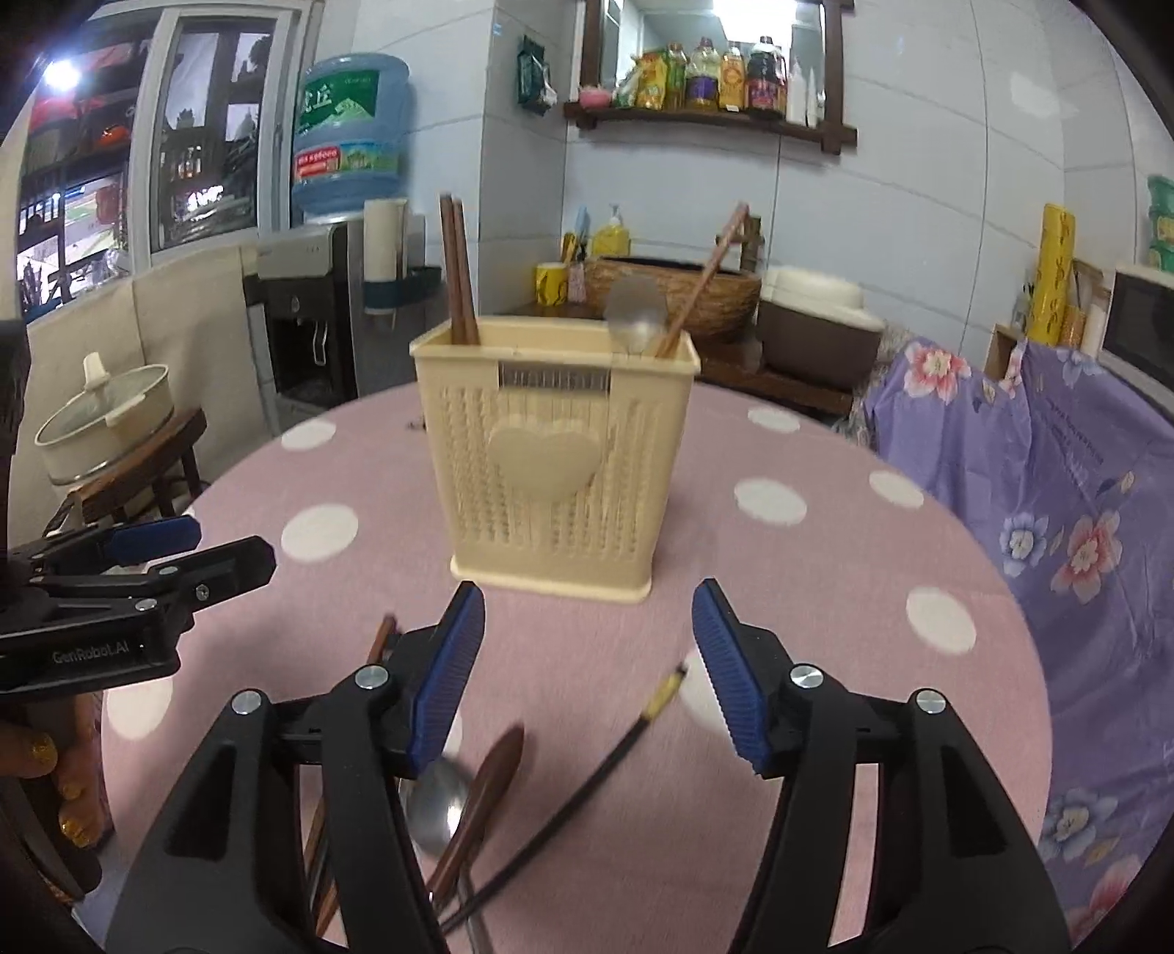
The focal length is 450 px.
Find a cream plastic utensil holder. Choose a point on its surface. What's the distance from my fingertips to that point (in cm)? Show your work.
Where the fingertips would meet: at (591, 598), depth ≈ 12.9 cm
Cream plastic utensil holder: at (552, 435), depth ≈ 22.0 cm
Forward = object depth - fingertip depth = 22.0 - 12.9 = 9.1 cm
Right of the fingertips ≈ -1.9 cm
Down from the fingertips ≈ -5.5 cm
Distance = √(forward² + right² + down²) = √(9.1² + (-1.9)² + (-5.5)²) = 10.8 cm
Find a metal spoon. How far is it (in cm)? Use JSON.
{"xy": [434, 806], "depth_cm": 14.5}
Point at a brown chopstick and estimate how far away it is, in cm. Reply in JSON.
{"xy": [670, 339], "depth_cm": 24.8}
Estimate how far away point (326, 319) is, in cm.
77.9
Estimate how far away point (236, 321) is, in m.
0.791
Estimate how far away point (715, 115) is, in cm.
79.8
